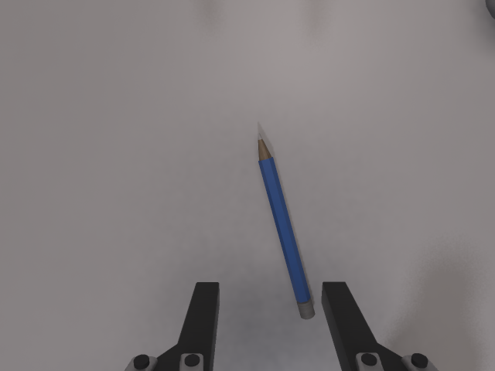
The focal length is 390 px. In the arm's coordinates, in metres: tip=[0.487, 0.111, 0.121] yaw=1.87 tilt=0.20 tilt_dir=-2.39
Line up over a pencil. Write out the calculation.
Pencil: pixel (285, 231)
Spot straight below the gripper: (274, 232)
Error right in the image ≈ 0.007 m
Error up in the image ≈ 0.003 m
Image right, in the arm's axes = (cos(yaw), sin(yaw)) = (cos(1.87), sin(1.87)) = (-0.295, 0.956)
Image up, in the arm's axes = (-sin(yaw), cos(yaw)) = (-0.956, -0.295)
Move = error right × image right + error up × image up = 0.007 × (-0.295, 0.956) + 0.003 × (-0.956, -0.295) = (-0.005, 0.006) m
Goal = tip + move = (0.487, 0.111) + (-0.005, 0.006) = (0.482, 0.117) m
Length of the move = √((-0.005)² + 0.006²) = 0.008 m
Lined up before the move (within 0.02 m)? 0.008 < 0.02, so yes
